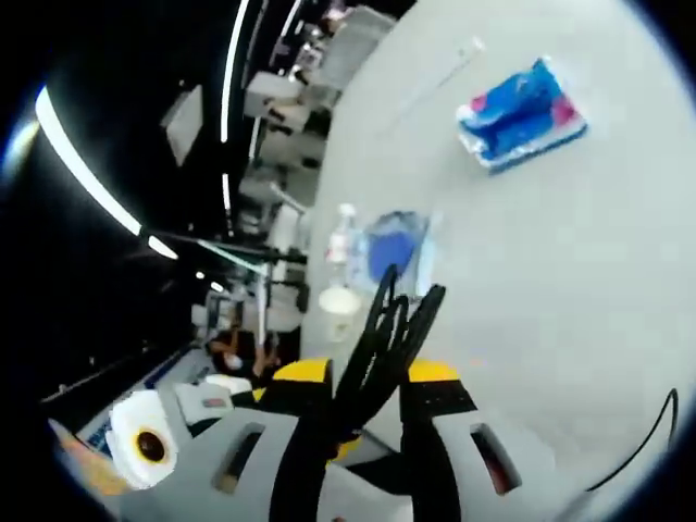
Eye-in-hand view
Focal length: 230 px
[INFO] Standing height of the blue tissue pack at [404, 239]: 2.7 cm
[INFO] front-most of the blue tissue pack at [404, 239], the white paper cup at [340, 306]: the blue tissue pack
